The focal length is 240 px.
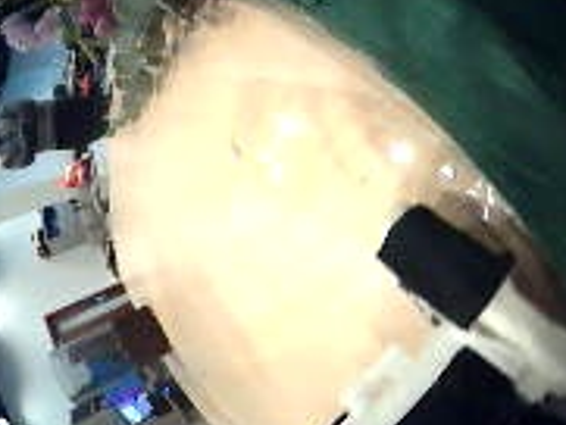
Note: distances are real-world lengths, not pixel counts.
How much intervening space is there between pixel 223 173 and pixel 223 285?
78 mm

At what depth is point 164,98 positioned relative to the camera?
165 millimetres

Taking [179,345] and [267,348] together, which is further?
[179,345]

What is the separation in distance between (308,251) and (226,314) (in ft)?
0.357

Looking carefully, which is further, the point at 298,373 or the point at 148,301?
the point at 148,301

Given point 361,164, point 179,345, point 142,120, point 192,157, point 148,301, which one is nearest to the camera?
point 361,164

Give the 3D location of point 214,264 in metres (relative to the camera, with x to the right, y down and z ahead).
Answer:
(-0.048, 0.034, 0.159)

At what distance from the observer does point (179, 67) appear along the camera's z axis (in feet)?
0.462

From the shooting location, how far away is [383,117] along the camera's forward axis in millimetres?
63

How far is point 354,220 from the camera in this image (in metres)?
0.077

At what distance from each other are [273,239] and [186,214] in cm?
9.4

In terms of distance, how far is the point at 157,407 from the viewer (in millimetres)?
1028

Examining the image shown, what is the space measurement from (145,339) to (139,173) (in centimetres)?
35.5

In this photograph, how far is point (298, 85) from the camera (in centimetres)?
8.1

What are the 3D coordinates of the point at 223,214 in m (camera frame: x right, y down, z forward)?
(-0.034, 0.001, 0.134)

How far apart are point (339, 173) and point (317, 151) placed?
12 mm

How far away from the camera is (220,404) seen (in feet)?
1.040

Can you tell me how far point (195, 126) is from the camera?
0.137m

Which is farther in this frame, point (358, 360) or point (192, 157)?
point (192, 157)

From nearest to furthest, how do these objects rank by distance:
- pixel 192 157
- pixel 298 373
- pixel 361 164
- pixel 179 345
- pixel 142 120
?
pixel 361 164
pixel 298 373
pixel 192 157
pixel 142 120
pixel 179 345

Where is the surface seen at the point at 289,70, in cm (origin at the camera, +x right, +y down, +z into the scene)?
(0.1, -5.4, 8.3)

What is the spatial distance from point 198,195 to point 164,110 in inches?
3.11

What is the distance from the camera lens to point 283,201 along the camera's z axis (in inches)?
3.89
